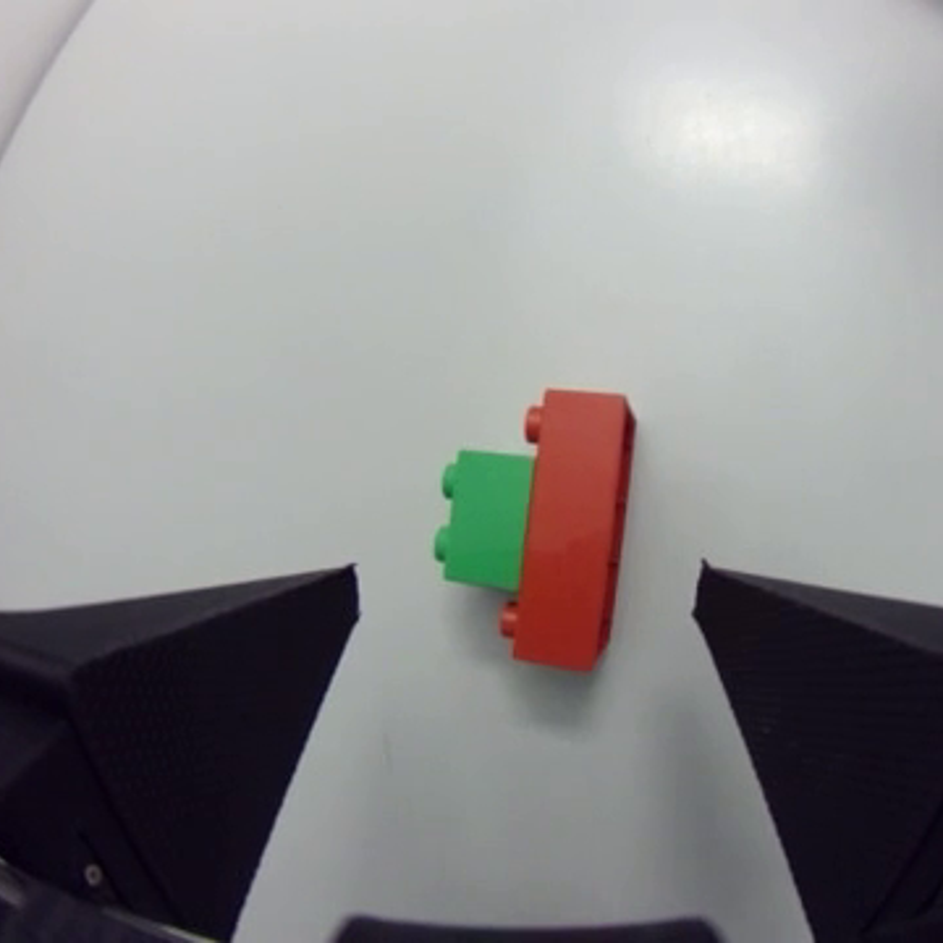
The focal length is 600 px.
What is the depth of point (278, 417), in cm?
19.4
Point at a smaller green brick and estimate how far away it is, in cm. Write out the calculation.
Pixel: (488, 480)
Edge pixels: (474, 583), (490, 453)
Span in the image = √((490 - 474)² + (583 - 453)²) = 131 px
Real span ≈ 3.0 cm
Distance from the camera = focal length × real span / span in the image = 600 × 3.0 / 131 = 13.7 cm
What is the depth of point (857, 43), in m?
0.157
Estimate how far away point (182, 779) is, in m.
0.053
